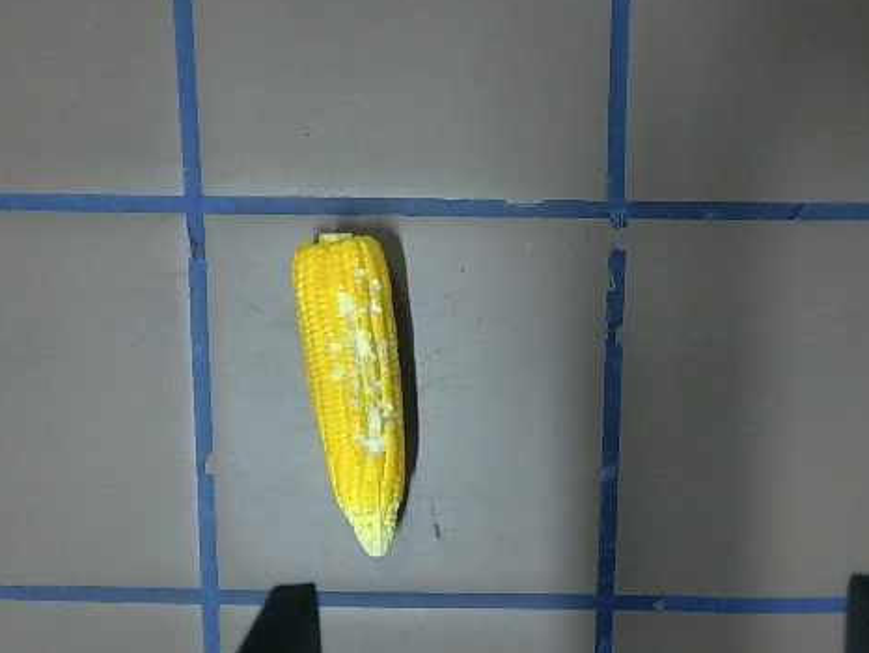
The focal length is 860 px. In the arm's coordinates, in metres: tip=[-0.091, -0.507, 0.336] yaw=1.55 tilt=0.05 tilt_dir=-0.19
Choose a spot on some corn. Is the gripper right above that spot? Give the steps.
Corn: pixel (340, 273)
Where the gripper would land: (535, 300)
Offset right in the picture ≈ -0.104 m
Offset up in the picture ≈ 0.021 m
Picture right, in the arm's axes = (cos(yaw), sin(yaw)) = (cos(1.55), sin(1.55)) = (0.021, 1.000)
Picture up, in the arm's axes = (-sin(yaw), cos(yaw)) = (-1.000, 0.021)
Move = offset right × picture right + offset up × picture up = -0.104 × (0.021, 1.000) + 0.021 × (-1.000, 0.021) = (-0.023, -0.104) m
Goal = tip + move = (-0.091, -0.507) + (-0.023, -0.104) = (-0.114, -0.611) m
Distance to move = √((-0.023)² + (-0.104)²) = 0.107 m
Lined up (within 0.02 m)? 0.107 ≥ 0.02, so no
